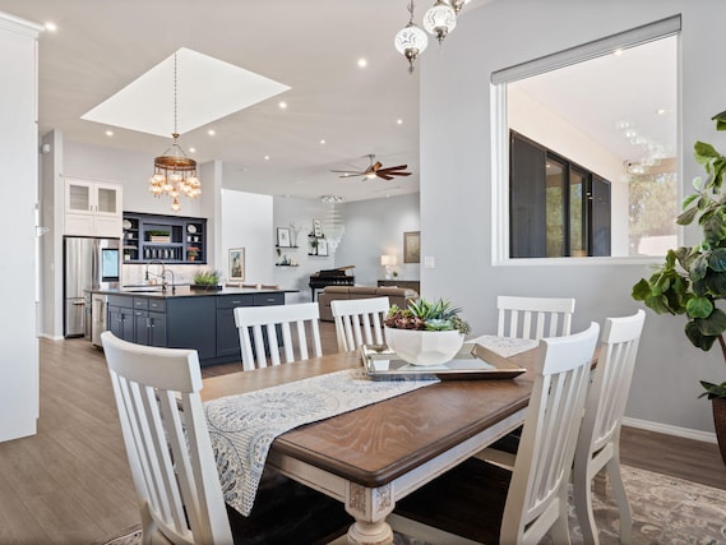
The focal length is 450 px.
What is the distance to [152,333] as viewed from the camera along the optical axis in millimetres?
5151

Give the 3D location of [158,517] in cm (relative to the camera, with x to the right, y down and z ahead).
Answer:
(-51, 61, 114)

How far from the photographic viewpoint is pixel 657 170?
10.2ft

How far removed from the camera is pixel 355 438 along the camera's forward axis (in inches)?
40.3

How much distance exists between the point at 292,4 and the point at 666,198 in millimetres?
3110

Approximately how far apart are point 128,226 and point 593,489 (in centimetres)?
818

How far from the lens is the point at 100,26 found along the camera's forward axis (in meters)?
3.95

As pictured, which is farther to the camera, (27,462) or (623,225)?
(623,225)

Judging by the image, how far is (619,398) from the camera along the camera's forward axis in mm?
1595

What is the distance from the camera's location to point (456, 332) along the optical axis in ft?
4.99

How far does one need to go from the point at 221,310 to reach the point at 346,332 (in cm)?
340

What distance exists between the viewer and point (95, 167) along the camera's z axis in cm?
773

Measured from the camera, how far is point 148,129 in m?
6.91

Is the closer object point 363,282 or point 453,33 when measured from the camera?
point 453,33

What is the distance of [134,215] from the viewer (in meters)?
8.19

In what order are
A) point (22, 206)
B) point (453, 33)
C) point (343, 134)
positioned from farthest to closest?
point (343, 134) → point (453, 33) → point (22, 206)

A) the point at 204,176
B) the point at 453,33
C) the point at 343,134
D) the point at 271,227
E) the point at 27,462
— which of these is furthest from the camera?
the point at 271,227

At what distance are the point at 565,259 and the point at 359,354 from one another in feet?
7.00

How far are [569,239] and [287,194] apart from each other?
9.53 meters

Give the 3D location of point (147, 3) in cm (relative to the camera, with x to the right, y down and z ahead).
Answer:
(-169, -211, 359)

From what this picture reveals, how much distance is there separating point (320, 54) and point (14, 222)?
2905mm

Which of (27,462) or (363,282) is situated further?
(363,282)

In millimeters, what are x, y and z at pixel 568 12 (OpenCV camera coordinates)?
(1490, -1887, 3232)
